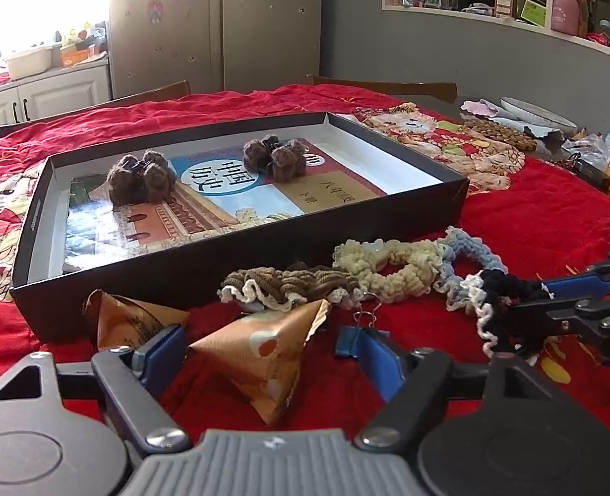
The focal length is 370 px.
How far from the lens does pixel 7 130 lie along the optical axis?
532 mm

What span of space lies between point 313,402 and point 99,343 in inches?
3.87

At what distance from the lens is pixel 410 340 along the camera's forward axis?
18.8 cm

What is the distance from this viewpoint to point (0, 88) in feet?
3.767

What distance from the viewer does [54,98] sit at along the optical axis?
1.329 meters

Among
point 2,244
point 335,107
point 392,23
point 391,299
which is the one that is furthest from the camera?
point 392,23

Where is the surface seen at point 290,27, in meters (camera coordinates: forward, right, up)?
(1.403, -0.046, 0.957)

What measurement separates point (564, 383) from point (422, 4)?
137.0 cm

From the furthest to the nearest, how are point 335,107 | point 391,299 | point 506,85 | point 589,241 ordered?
point 506,85 > point 335,107 > point 589,241 > point 391,299

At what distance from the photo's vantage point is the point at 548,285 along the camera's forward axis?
7.22 inches

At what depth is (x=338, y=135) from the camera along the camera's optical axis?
0.415 metres

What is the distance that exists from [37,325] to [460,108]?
913mm

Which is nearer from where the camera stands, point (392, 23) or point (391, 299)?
point (391, 299)

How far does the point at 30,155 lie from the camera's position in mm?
389

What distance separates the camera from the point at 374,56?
1.356 metres

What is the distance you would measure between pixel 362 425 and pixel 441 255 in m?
0.122

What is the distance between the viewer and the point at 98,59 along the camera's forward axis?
1.384m

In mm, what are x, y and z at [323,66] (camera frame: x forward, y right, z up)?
(1657, 101, 885)

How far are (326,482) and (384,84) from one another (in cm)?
104.9

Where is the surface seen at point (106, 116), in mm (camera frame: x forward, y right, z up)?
(511, -320, 215)

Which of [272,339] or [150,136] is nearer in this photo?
[272,339]

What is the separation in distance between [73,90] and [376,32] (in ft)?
4.518

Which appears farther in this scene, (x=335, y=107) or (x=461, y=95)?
(x=461, y=95)
